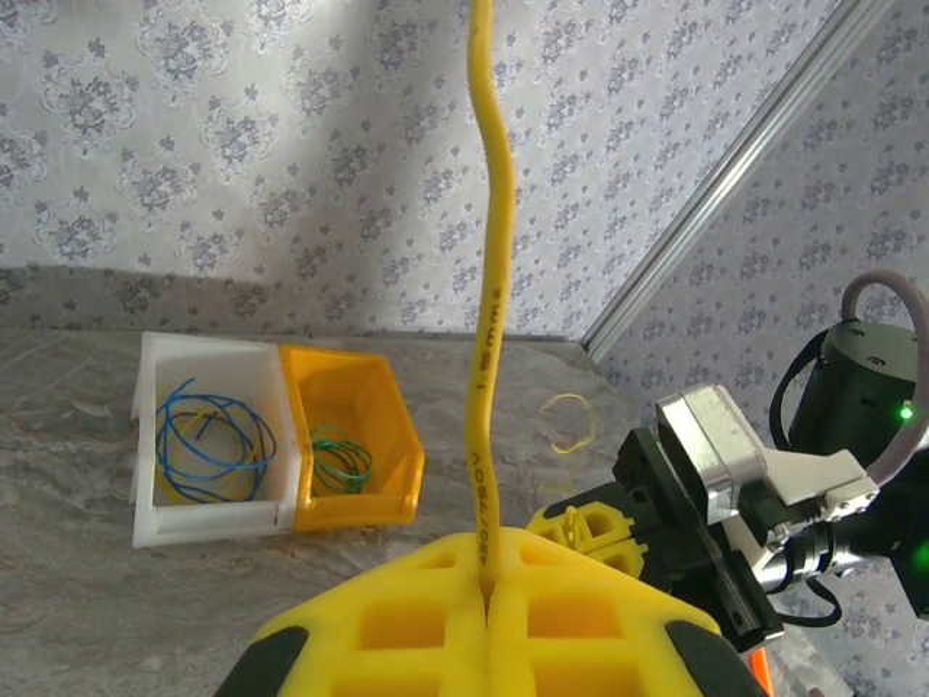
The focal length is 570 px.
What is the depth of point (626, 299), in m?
1.043
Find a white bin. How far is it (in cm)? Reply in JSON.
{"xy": [217, 520], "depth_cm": 45.2}
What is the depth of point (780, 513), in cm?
20.0
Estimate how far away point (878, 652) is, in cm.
76.0
